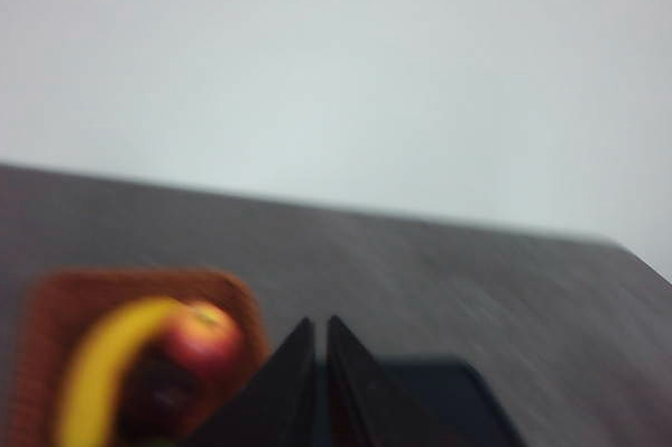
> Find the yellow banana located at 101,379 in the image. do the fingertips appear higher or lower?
Higher
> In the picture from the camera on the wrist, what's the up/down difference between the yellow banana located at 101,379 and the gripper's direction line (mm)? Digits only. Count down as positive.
+192
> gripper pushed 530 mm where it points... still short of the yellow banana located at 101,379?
Nope
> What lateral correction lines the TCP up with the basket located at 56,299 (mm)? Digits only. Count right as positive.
-237
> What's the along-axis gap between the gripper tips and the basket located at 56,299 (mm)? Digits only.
294
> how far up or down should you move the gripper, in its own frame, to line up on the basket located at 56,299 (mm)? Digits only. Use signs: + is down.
+164
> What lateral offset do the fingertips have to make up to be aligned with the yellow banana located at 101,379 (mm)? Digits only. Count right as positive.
-172
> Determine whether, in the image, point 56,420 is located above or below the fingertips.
Below
